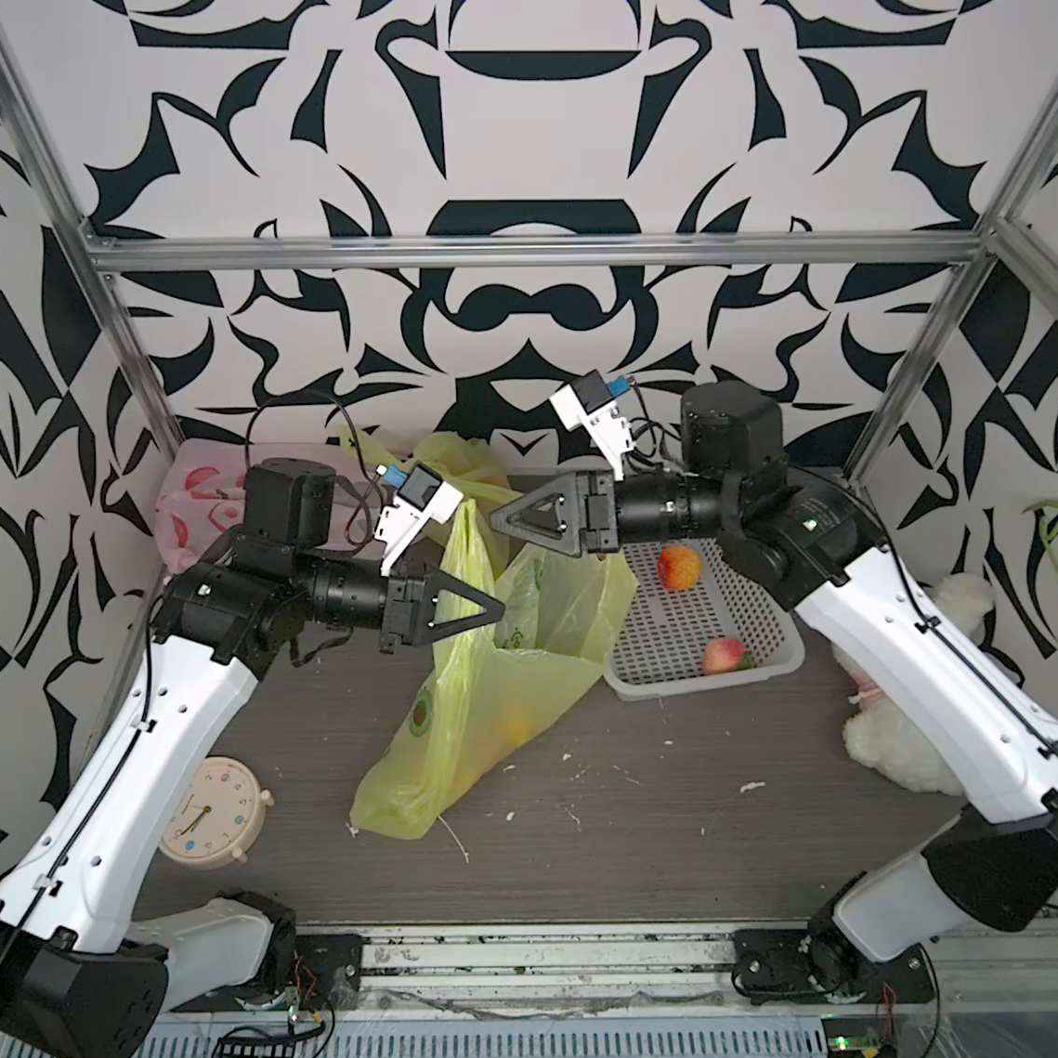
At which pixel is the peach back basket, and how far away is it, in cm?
(722, 657), 92.9 cm
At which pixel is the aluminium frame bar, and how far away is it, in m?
(102, 251), 0.926 m
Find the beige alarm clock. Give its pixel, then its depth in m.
(219, 817), 0.832 m
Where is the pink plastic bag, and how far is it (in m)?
(193, 511), 1.105 m
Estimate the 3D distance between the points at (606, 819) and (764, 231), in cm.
80.0
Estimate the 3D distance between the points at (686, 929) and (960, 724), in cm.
47.5
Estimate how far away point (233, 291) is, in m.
1.016
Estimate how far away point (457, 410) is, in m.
1.170
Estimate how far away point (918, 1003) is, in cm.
73.4
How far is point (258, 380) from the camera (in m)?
1.122
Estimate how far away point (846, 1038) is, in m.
0.725
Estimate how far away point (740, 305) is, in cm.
102.9
